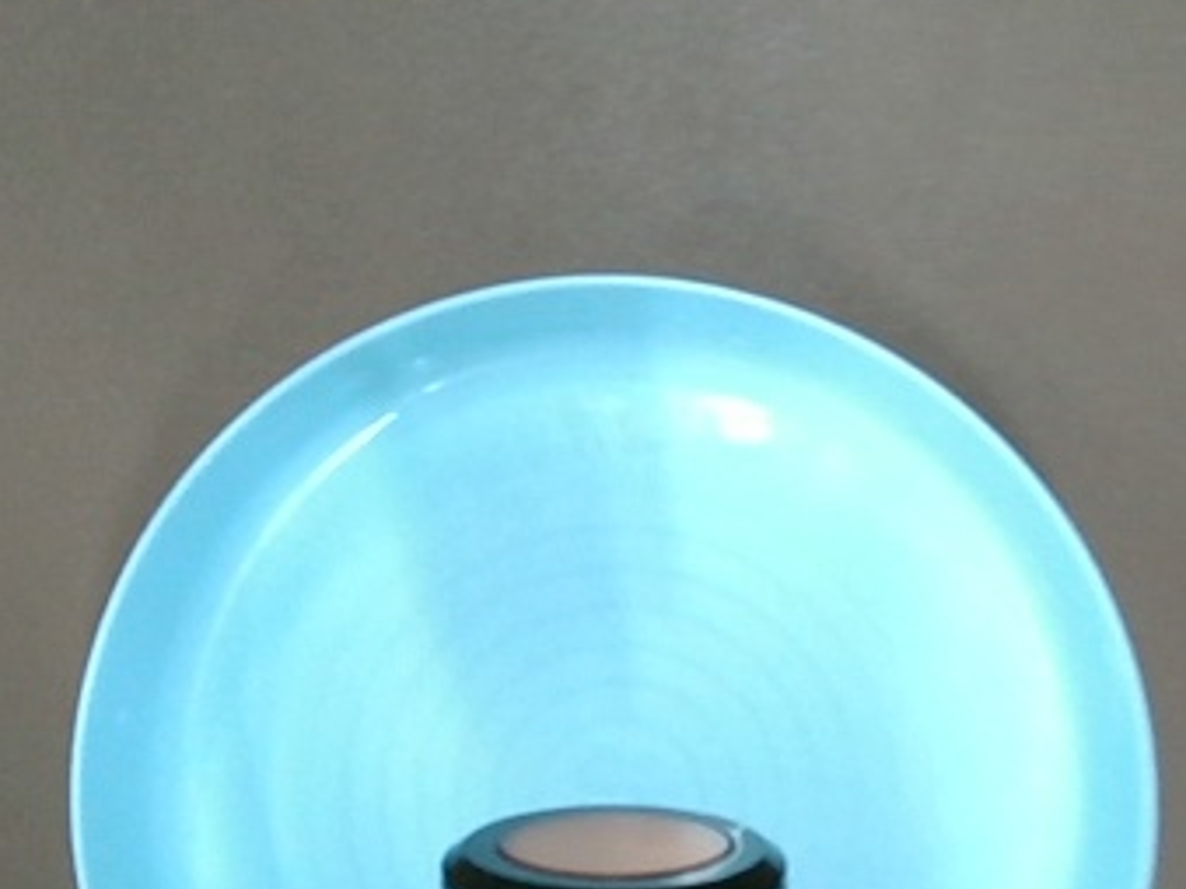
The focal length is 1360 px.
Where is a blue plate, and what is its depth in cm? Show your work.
Position in the image: (575, 540)
Edges: (82, 712), (1149, 742)
Size in pixels = √((1149 - 82)² + (742 - 712)²) = 1067 px
Real size ≈ 18.2 cm
Depth = focal length × real size / size in pixels = 1360 × 18.2 / 1067 = 23.2 cm
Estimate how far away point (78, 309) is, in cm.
23.9
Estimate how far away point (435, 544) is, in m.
0.240
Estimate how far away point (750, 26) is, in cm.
23.4
